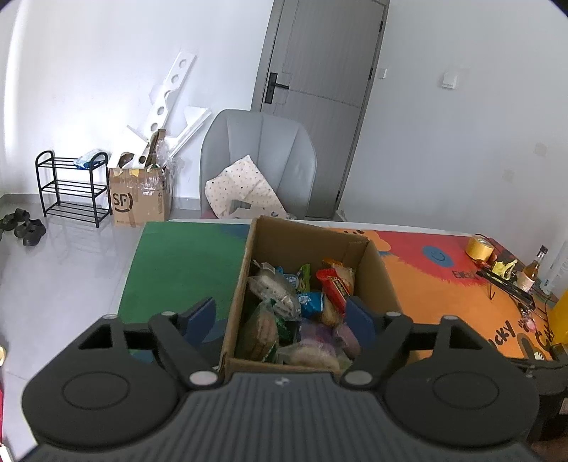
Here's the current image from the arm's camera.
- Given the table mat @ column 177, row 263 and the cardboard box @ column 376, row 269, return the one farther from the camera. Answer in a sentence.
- The table mat lies farther out.
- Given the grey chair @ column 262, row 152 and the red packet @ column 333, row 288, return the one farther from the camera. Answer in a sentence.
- The grey chair lies farther out.
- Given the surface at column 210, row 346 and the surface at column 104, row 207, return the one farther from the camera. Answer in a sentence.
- The surface at column 104, row 207 lies farther out.
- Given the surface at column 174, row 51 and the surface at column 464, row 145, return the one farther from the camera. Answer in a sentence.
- The surface at column 174, row 51 lies farther out.
